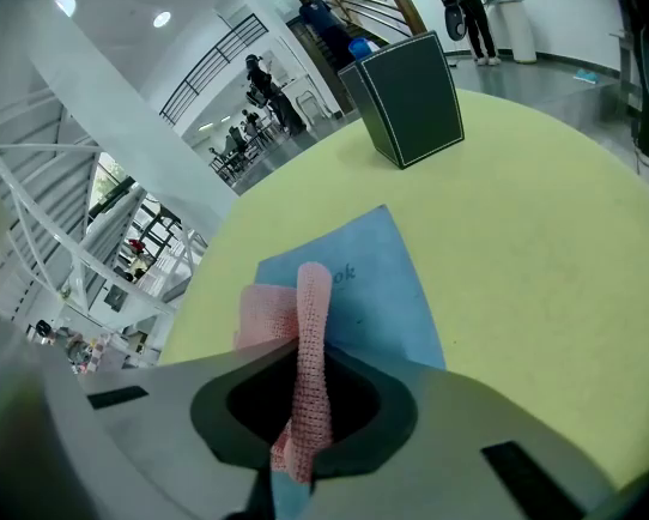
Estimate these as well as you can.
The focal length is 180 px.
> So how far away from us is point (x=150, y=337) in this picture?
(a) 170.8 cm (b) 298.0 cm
a
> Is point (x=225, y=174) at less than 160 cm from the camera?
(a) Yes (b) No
b
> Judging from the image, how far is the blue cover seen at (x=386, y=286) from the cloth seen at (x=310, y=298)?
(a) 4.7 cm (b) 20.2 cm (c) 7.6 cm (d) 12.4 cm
a
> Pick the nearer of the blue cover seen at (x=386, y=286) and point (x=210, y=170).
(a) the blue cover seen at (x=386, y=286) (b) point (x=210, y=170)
a
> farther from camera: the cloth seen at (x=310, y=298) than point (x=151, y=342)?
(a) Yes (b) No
b
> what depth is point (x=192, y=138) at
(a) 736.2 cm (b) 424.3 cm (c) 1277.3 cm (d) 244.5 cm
b
